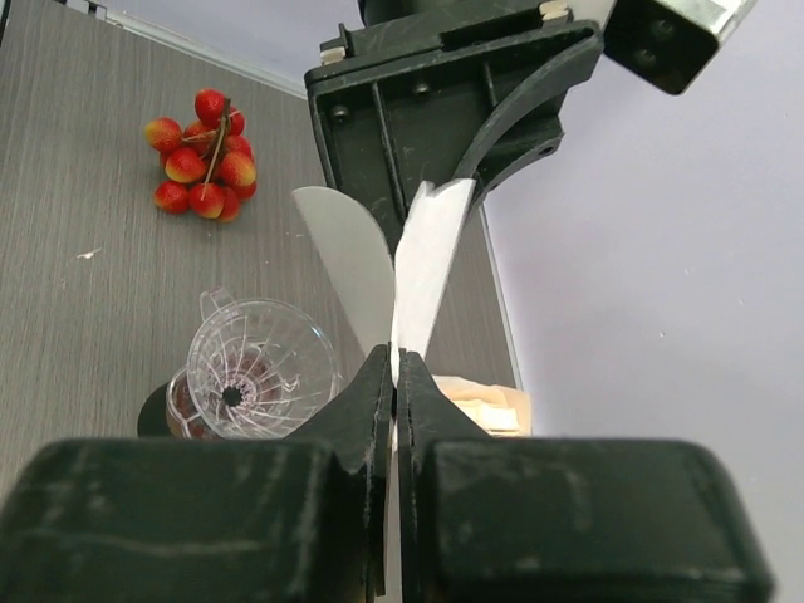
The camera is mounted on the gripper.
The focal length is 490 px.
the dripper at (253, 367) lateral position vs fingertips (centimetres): left 11.6
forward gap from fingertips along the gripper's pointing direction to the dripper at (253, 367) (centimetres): 12.5
